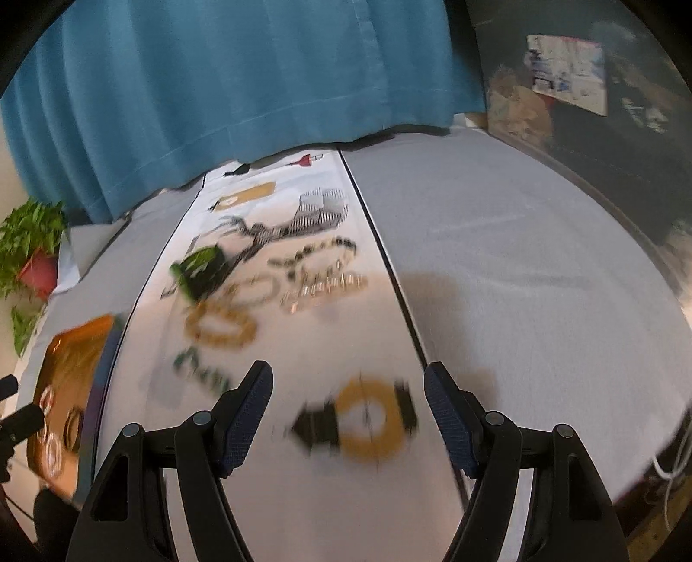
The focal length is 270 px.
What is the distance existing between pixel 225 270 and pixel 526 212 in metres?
0.35

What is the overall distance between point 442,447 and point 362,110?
19.96 inches

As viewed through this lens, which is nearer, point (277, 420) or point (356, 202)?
point (277, 420)

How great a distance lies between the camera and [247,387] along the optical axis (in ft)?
0.29

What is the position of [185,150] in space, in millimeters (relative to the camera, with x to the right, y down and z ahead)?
(-366, -322, 457)

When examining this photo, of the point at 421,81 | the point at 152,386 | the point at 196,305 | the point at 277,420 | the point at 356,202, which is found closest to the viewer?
the point at 277,420

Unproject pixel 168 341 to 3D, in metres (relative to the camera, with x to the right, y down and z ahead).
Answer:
(-0.177, 0.049, 0.218)

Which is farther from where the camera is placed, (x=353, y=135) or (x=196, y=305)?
(x=353, y=135)

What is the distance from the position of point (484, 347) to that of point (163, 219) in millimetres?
586

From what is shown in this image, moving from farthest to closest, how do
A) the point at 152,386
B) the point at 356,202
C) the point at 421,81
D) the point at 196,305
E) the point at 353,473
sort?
the point at 421,81
the point at 356,202
the point at 196,305
the point at 152,386
the point at 353,473

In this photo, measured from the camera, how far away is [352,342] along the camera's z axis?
0.19 m

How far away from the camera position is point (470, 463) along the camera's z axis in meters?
0.06

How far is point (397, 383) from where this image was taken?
16.2 centimetres

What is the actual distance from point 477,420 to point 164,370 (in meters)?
0.25

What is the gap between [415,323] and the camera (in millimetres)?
191

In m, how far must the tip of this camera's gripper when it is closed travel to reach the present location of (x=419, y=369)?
0.06

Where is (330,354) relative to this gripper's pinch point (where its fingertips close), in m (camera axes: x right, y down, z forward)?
(-0.013, 0.008, 0.056)

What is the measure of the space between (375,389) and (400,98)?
52.3 centimetres

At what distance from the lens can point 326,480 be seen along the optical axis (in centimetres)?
12.6

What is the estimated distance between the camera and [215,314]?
9.15 inches

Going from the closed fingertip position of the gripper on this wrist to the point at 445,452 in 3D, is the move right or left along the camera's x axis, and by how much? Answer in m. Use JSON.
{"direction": "right", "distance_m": 0.055}

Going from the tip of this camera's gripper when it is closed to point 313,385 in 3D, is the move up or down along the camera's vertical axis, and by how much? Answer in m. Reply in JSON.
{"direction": "down", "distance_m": 0.026}

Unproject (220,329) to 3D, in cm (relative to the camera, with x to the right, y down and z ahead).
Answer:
(-11.3, 3.3, 21.8)

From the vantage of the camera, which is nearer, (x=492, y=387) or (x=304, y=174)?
(x=492, y=387)

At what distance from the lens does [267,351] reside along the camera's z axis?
195 millimetres

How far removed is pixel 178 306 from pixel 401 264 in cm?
23.7

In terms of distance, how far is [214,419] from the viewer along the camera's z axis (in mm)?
70
